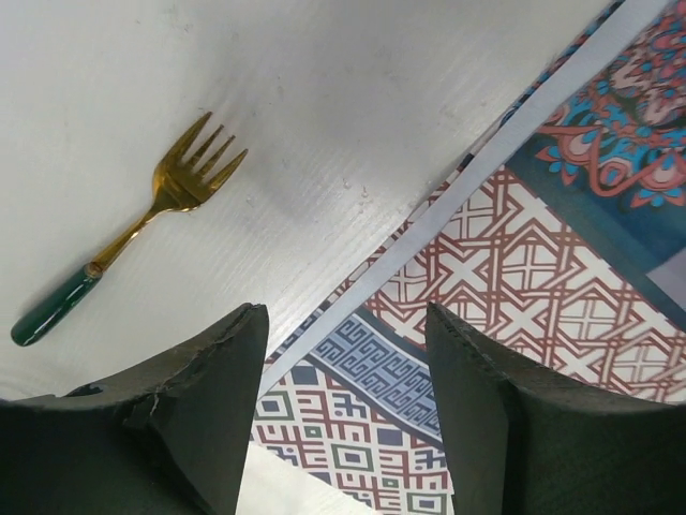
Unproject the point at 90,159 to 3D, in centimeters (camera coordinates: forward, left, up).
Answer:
(17.6, 10.7, 4.3)

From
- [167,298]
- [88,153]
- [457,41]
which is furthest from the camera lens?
[167,298]

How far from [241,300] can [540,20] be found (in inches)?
6.44

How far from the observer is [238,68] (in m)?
0.15

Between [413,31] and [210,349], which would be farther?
[413,31]

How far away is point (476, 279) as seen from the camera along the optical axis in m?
0.18

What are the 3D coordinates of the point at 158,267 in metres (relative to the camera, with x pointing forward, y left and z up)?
(0.201, 0.089, -0.003)

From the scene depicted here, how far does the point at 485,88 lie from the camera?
0.14 metres

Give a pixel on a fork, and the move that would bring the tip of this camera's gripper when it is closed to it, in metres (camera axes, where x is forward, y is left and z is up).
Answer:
[129, 238], offset (0.044, 0.100, 0.029)

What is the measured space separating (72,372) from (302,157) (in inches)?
8.12

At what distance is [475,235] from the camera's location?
169 millimetres

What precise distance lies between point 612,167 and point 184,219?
0.17m

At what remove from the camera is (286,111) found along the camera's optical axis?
154 millimetres

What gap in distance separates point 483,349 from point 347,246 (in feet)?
0.30

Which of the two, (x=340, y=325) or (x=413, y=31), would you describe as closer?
(x=413, y=31)

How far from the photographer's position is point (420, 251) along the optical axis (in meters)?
0.18

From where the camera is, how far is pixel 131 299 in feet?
0.70

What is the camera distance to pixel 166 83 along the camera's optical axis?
0.508 feet
